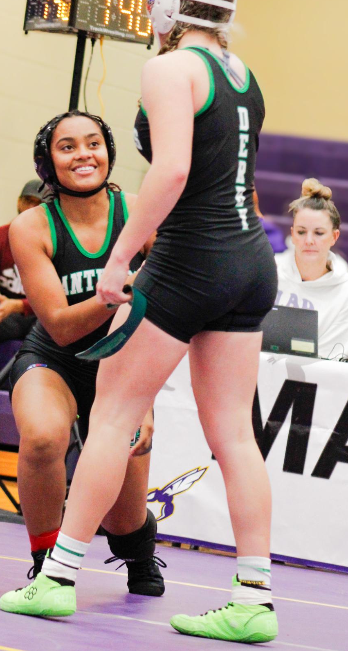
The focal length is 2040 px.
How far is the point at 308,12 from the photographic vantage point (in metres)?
18.9

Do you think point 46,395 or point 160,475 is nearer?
point 46,395

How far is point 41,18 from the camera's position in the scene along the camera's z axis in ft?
34.5

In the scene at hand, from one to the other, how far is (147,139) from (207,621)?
40.8 inches

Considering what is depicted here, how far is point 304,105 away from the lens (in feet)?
65.3

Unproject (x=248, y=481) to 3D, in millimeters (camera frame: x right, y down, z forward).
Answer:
(159, 331, 4341)

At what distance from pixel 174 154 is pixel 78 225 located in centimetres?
128

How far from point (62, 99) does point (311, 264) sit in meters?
5.96

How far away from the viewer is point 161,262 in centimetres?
428

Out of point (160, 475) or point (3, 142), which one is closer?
point (160, 475)

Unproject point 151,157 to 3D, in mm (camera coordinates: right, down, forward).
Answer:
(-48, -356, 4320)

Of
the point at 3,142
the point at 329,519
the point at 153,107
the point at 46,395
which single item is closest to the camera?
the point at 153,107

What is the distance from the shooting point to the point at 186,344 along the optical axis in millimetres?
4317

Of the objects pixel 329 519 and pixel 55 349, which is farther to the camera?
pixel 329 519

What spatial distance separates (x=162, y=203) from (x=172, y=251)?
0.25 meters

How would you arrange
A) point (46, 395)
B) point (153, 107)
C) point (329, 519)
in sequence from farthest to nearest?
point (329, 519) > point (46, 395) > point (153, 107)

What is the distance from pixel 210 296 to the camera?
4.22 metres

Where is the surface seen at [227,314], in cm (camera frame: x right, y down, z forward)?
(11, -2, 439)

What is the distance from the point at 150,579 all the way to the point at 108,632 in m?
1.20

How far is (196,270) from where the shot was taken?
421 centimetres

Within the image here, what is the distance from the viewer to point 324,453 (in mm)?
7304

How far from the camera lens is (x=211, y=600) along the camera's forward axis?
5.37 metres

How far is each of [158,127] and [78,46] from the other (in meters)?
6.58
